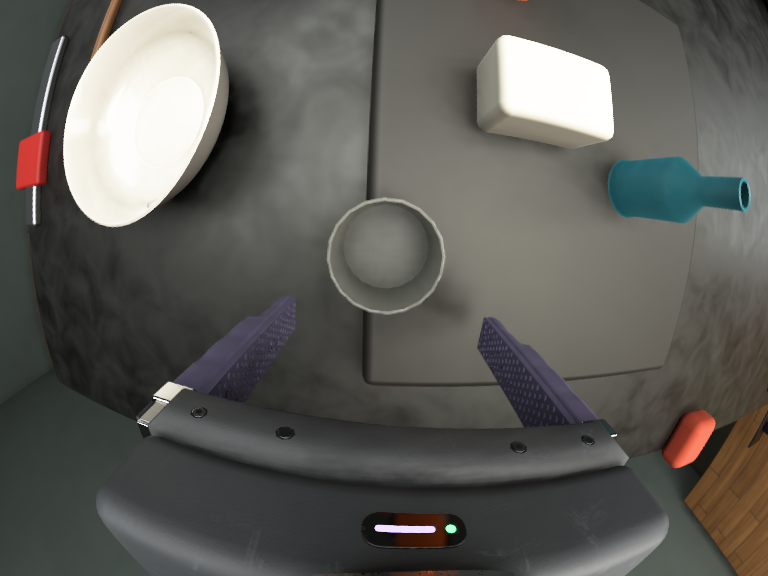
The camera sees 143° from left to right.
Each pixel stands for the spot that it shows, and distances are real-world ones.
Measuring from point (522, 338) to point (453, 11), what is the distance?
291 mm

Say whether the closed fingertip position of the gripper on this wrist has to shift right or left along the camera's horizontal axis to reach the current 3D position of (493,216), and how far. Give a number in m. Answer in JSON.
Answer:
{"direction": "right", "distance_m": 0.082}

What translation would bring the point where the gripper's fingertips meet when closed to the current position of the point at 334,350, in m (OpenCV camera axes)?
(-0.050, 0.034, 0.076)

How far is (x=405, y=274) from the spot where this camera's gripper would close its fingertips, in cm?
4.7

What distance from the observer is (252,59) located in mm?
211

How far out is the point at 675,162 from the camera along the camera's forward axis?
0.457 ft

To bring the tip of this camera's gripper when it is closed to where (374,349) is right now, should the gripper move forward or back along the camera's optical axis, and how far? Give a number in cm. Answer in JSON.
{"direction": "forward", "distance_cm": 4.8}

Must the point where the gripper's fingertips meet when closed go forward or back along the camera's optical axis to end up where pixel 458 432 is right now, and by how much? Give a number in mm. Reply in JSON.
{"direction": "back", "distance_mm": 134}

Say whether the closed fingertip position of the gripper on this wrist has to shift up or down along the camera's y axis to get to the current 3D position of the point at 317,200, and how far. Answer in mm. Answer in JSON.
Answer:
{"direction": "up", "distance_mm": 98}

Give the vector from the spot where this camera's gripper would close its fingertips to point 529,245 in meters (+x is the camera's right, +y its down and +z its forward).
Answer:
(0.115, -0.059, 0.024)

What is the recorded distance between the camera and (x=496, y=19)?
179 millimetres

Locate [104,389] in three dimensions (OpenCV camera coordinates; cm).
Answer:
(-42.2, 15.3, 31.1)

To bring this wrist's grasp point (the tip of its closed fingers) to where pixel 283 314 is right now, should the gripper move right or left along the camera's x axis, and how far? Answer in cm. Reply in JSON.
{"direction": "left", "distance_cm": 6.3}

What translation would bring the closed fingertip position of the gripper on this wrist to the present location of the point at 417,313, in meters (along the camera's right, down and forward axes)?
(0.023, -0.004, 0.039)

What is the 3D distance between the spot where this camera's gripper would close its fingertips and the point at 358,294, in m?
0.03

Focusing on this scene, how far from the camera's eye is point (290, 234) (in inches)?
10.03

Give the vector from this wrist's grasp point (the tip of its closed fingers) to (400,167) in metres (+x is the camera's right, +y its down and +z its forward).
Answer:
(0.009, -0.114, 0.010)

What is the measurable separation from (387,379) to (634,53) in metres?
0.42

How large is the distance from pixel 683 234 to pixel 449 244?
0.28 meters

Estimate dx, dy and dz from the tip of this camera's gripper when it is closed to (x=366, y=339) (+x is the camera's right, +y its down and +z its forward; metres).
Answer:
(-0.018, 0.019, 0.048)
